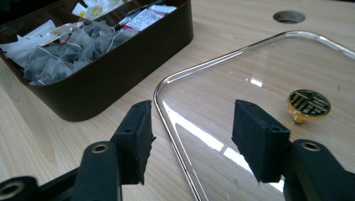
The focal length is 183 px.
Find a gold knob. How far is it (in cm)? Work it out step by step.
Position in the image: (308, 104)
Endpoints: (288, 108), (328, 101)
Size in the image = √((328 - 288)² + (108 - 101)²) = 41 px
Actual size ≈ 3.4 cm
Distance = focal length × actual size / size in the image = 183 × 3.4 / 41 = 15.2 cm
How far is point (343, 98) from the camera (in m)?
0.191
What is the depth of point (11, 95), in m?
0.281
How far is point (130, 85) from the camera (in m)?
0.243
